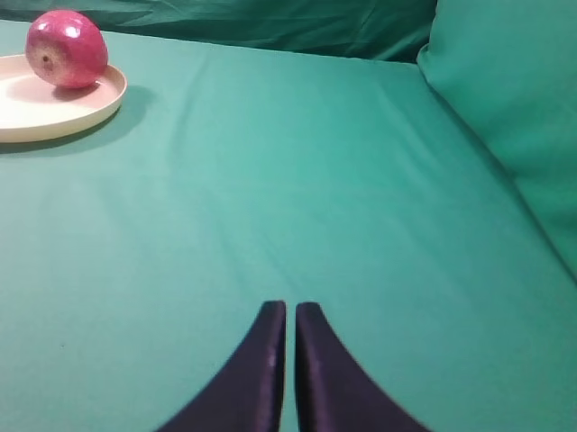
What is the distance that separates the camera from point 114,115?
47.9cm

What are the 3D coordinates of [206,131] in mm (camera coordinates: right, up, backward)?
(-86, 81, -468)

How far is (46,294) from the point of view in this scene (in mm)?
283

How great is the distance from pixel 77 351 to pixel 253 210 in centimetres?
16.8

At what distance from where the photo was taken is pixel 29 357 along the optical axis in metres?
0.249

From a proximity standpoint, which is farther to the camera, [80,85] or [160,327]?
[80,85]

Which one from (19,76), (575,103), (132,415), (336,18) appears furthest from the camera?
(336,18)

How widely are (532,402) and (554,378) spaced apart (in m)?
0.027

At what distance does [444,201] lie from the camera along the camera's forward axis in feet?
1.326

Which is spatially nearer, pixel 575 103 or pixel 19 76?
pixel 575 103

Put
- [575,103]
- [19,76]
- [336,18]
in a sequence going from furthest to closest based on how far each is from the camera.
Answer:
[336,18], [19,76], [575,103]

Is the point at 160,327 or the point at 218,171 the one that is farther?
the point at 218,171

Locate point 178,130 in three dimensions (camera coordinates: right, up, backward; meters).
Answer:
(-0.115, 0.083, -0.467)

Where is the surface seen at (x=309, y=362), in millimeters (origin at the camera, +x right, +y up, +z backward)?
(4, -30, -87)

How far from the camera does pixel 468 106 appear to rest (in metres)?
0.527

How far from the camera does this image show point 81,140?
431 millimetres

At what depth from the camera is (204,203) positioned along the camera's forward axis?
0.371 m

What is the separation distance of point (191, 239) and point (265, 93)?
284 mm

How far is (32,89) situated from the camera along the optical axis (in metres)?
0.498

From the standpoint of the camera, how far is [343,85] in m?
0.600

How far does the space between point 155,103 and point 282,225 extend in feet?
0.818

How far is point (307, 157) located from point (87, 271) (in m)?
0.229

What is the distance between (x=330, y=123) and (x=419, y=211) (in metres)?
0.169
